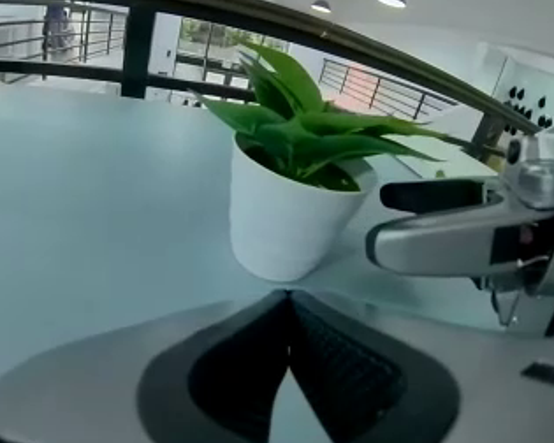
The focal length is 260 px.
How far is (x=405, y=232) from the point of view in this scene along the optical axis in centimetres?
12.8

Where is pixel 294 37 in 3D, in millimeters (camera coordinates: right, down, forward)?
(44, -449, 547)

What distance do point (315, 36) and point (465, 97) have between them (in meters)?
0.699

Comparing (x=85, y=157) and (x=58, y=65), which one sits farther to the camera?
(x=58, y=65)

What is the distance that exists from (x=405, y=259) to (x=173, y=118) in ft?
1.537

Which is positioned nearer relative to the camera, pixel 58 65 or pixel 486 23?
pixel 58 65

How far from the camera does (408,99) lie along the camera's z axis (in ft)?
15.265

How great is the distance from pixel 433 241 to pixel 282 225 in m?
0.100

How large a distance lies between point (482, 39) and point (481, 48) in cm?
26.3

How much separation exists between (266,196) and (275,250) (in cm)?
5.0

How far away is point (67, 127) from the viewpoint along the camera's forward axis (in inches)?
12.39

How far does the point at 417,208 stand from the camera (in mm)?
222

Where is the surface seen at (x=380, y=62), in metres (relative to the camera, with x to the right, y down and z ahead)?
(0.310, -0.455, 0.650)

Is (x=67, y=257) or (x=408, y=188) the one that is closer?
(x=67, y=257)

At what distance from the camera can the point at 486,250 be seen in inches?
4.56

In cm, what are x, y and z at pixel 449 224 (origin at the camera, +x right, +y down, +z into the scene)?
(8.6, 0.4, 12.1)

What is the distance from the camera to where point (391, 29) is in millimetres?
4582

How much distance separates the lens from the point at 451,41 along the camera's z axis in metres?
3.621

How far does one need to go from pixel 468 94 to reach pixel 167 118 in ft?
3.496

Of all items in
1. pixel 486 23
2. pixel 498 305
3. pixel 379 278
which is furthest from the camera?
pixel 486 23

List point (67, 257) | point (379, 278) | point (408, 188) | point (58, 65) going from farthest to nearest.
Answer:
point (58, 65), point (379, 278), point (408, 188), point (67, 257)

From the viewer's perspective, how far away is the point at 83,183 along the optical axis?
0.788ft

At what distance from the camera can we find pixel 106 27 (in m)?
3.695
